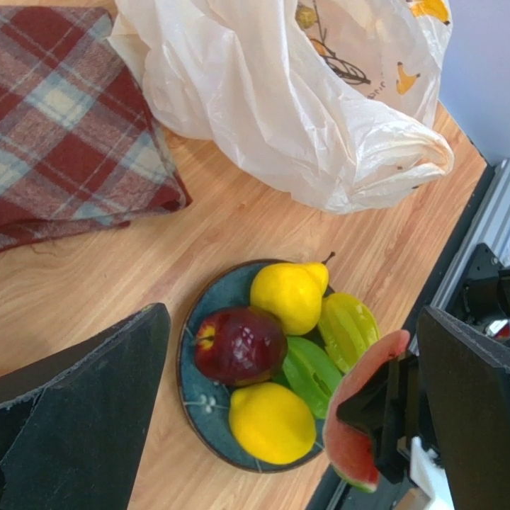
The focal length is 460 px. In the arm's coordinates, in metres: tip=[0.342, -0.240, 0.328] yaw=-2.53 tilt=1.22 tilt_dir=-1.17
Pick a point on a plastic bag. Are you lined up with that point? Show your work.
Plastic bag: at (312, 98)
Going straight down, the gripper lands at: (118, 365)
Gap right in the picture: about 0.085 m
Gap up in the picture: about 0.193 m
Picture right, in the arm's axes = (cos(yaw), sin(yaw)) = (cos(-2.53), sin(-2.53)) = (-0.819, -0.574)
Picture up, in the arm's axes = (-sin(yaw), cos(yaw)) = (0.574, -0.819)
Move = gap right * picture right + gap up * picture up = 0.085 * (-0.819, -0.574) + 0.193 * (0.574, -0.819) = (0.041, -0.207) m
Target = tip + move = (0.342, -0.240) + (0.041, -0.207) = (0.383, -0.447) m
Length of the move = sqrt(0.041^2 + (-0.207)^2) = 0.211 m
Lined up (within 0.02 m)? 0.211 >= 0.02, so no
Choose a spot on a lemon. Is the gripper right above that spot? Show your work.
Lemon: at (270, 418)
Going straight down, the gripper lands at: (118, 365)
Gap right in the picture: about 0.124 m
Gap up in the picture: about -0.044 m
Picture right, in the arm's axes = (cos(yaw), sin(yaw)) = (cos(-2.53), sin(-2.53)) = (-0.819, -0.574)
Picture up, in the arm's axes = (-sin(yaw), cos(yaw)) = (0.574, -0.819)
Move = gap right * picture right + gap up * picture up = 0.124 * (-0.819, -0.574) + (-0.044) * (0.574, -0.819) = (-0.127, -0.035) m
Target = tip + move = (0.342, -0.240) + (-0.127, -0.035) = (0.215, -0.275) m
Length of the move = sqrt((-0.127)^2 + (-0.035)^2) = 0.132 m
Lined up (within 0.02 m)? 0.132 >= 0.02, so no
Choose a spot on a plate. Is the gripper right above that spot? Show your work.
Plate: at (205, 394)
Going straight down, the gripper lands at: (118, 365)
Gap right in the picture: about 0.079 m
Gap up in the picture: about -0.023 m
Picture right, in the arm's axes = (cos(yaw), sin(yaw)) = (cos(-2.53), sin(-2.53)) = (-0.819, -0.574)
Picture up, in the arm's axes = (-sin(yaw), cos(yaw)) = (0.574, -0.819)
Move = gap right * picture right + gap up * picture up = 0.079 * (-0.819, -0.574) + (-0.023) * (0.574, -0.819) = (-0.078, -0.027) m
Target = tip + move = (0.342, -0.240) + (-0.078, -0.027) = (0.264, -0.267) m
Length of the move = sqrt((-0.078)^2 + (-0.027)^2) = 0.083 m
Lined up (within 0.02 m)? 0.083 >= 0.02, so no
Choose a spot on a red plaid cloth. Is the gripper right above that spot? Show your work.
Red plaid cloth: at (3, 154)
Going straight down, the gripper lands at: (118, 365)
Gap right in the picture: about -0.115 m
Gap up in the picture: about 0.160 m
Picture right, in the arm's axes = (cos(yaw), sin(yaw)) = (cos(-2.53), sin(-2.53)) = (-0.819, -0.574)
Picture up, in the arm's axes = (-sin(yaw), cos(yaw)) = (0.574, -0.819)
Move = gap right * picture right + gap up * picture up = -0.115 * (-0.819, -0.574) + 0.160 * (0.574, -0.819) = (0.186, -0.065) m
Target = tip + move = (0.342, -0.240) + (0.186, -0.065) = (0.528, -0.305) m
Length of the move = sqrt(0.186^2 + (-0.065)^2) = 0.197 m
Lined up (within 0.02 m)? 0.197 >= 0.02, so no
